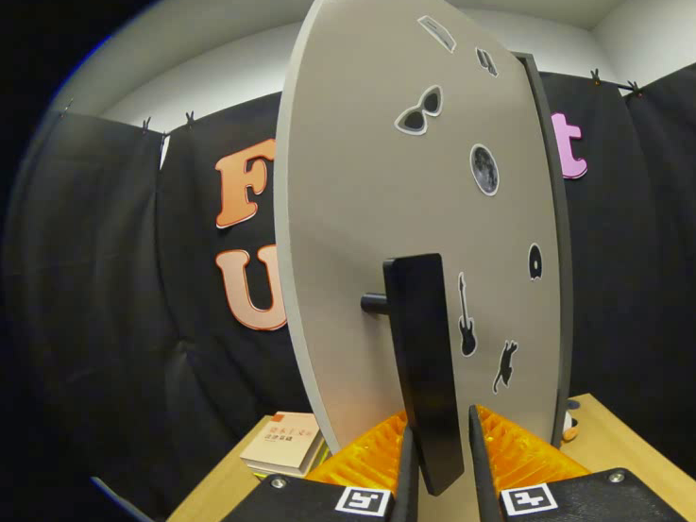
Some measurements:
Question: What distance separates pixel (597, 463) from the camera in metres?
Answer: ~0.347m.

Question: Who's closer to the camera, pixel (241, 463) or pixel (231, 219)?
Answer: Pixel (241, 463).

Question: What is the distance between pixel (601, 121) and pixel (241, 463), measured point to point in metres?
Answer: ~1.683m.

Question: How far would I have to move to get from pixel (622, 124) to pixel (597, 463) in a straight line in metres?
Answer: ~1.243m.

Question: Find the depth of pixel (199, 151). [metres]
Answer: ~1.015m.

